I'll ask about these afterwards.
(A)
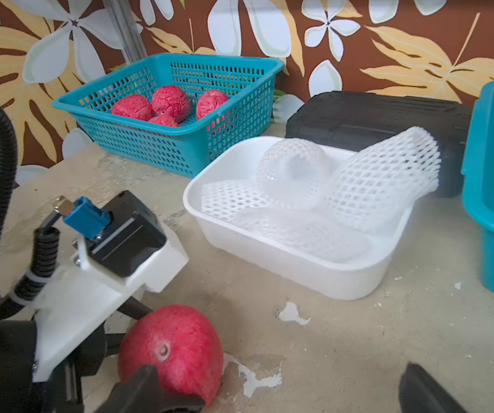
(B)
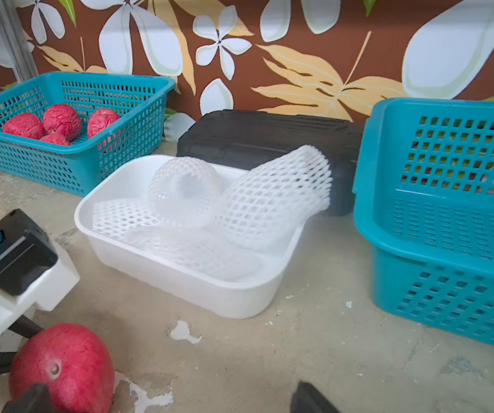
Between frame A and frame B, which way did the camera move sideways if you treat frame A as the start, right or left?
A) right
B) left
A
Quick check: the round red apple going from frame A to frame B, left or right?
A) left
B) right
A
